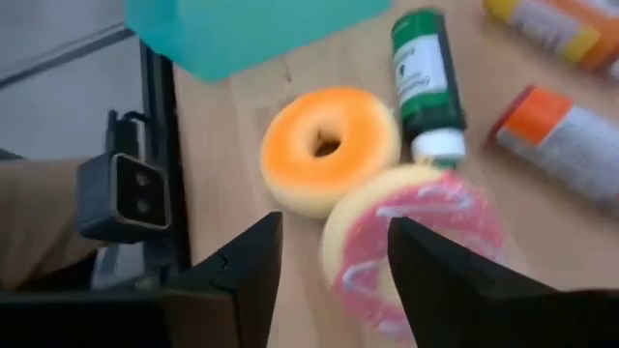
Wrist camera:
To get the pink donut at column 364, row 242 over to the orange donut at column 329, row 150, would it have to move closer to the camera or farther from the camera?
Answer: farther
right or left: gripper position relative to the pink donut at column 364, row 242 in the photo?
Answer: left
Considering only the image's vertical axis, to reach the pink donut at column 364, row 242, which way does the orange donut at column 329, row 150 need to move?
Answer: down
